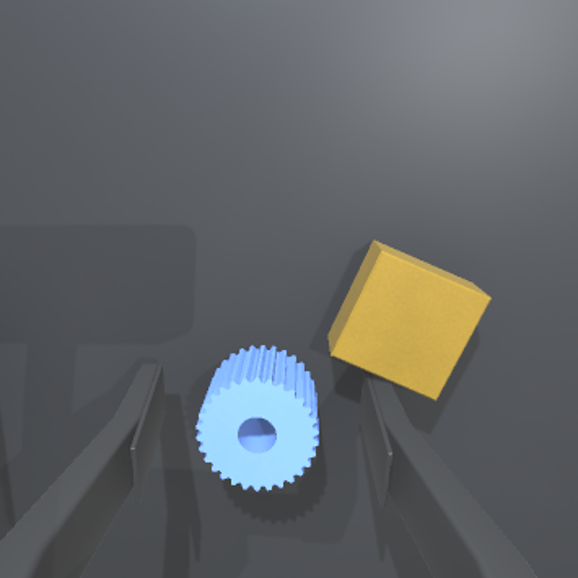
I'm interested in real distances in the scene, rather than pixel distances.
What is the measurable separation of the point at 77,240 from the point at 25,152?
0.033 m

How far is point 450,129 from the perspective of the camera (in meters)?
0.149

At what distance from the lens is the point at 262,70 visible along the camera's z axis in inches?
5.70

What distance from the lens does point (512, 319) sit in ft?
0.545

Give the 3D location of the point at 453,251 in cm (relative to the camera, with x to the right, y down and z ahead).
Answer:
(5.2, -1.3, 16.0)

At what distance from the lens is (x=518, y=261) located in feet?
0.527

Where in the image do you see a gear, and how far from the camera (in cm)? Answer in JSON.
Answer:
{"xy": [256, 438], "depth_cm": 16.2}

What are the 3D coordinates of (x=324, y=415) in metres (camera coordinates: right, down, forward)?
(0.012, 0.042, 0.178)

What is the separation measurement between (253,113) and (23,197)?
0.267 feet

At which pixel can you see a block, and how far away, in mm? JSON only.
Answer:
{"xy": [406, 319], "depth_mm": 149}

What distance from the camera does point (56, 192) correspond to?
0.157 meters

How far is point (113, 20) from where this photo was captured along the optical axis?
14.1 cm

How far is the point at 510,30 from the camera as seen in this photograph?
14.0 centimetres

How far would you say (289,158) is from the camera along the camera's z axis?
0.500ft
